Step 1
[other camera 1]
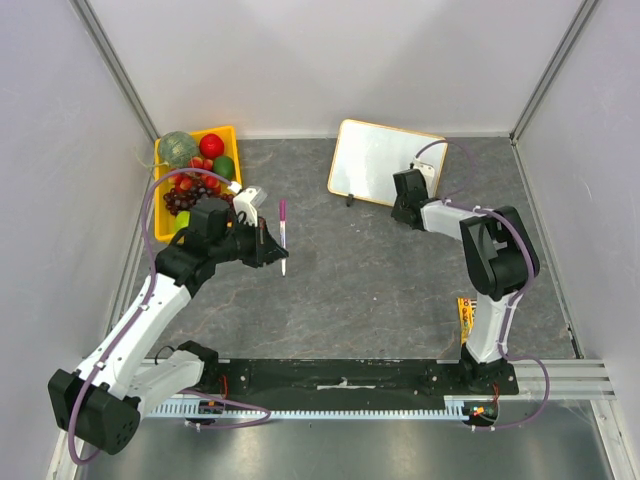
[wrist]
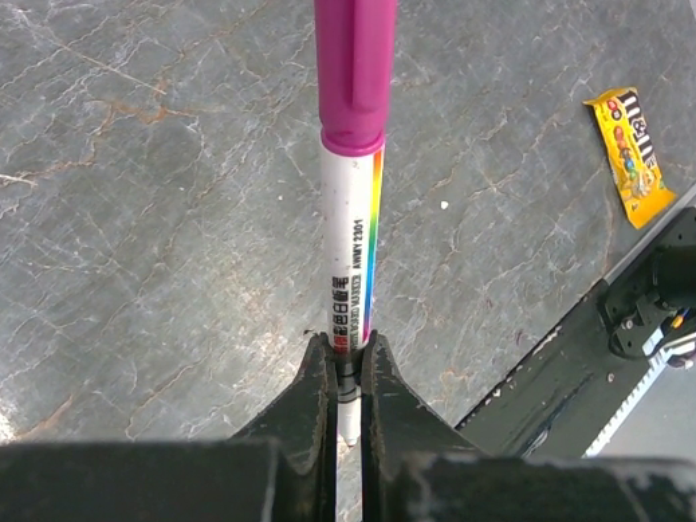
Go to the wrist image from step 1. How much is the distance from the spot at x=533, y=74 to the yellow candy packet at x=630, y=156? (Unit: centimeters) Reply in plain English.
The distance from the spot at x=533, y=74 to the yellow candy packet at x=630, y=156 is 13.1 cm.

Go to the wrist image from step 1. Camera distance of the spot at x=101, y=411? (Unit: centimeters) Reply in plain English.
The spot at x=101, y=411 has a depth from the camera of 28.7 cm.

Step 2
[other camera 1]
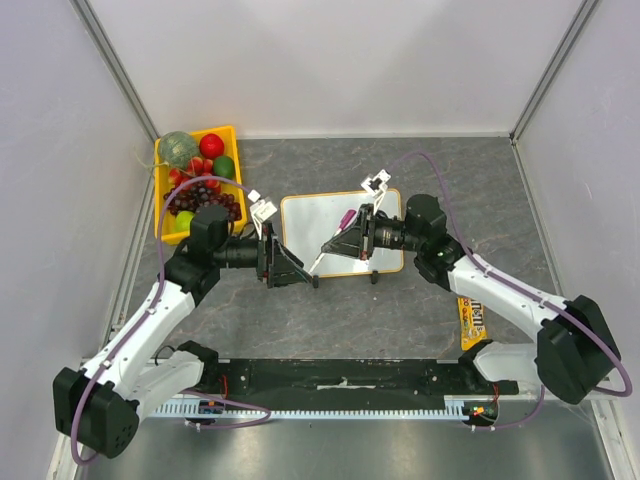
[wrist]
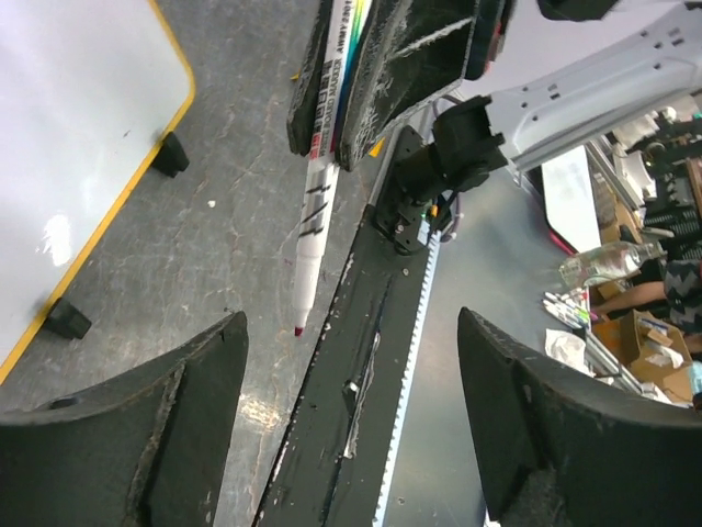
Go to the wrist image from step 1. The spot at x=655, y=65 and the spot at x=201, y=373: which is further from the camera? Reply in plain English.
Of the spot at x=655, y=65 and the spot at x=201, y=373, the one sitting further away is the spot at x=655, y=65.

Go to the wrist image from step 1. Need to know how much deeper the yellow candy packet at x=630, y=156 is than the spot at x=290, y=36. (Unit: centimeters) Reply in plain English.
Along the optical axis, the yellow candy packet at x=630, y=156 is offset behind the spot at x=290, y=36 by 14.7 cm.

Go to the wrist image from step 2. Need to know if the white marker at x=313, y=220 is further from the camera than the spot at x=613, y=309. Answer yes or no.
No.

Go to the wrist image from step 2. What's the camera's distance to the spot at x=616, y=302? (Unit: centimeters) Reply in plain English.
The depth at the spot at x=616, y=302 is 247.9 cm.

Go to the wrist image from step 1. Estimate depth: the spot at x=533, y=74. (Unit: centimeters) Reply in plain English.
The estimated depth of the spot at x=533, y=74 from the camera is 47.3 cm.

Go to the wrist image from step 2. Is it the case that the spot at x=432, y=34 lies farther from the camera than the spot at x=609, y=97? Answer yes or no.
No.

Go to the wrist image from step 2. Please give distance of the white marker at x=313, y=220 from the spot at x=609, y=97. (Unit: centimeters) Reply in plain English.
The straight-line distance between the white marker at x=313, y=220 and the spot at x=609, y=97 is 38.4 cm.

